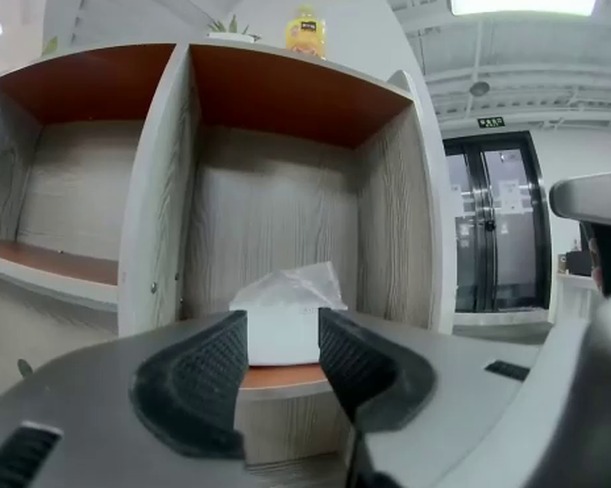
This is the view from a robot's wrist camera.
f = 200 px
From the camera's viewpoint, the farther of the surface at [462, 187] and the surface at [174, 117] is the surface at [462, 187].
In this photo, of the surface at [453, 159] and the surface at [109, 116], the more distant one is the surface at [453, 159].
Between the surface at [343, 244] and the surface at [211, 262], the object deeper in the scene is the surface at [343, 244].
The estimated depth of the surface at [299, 166] from the camera is 27.0 centimetres.
Measured point to point, the surface at [299, 166] and the surface at [109, 116] are 29.2 centimetres apart.
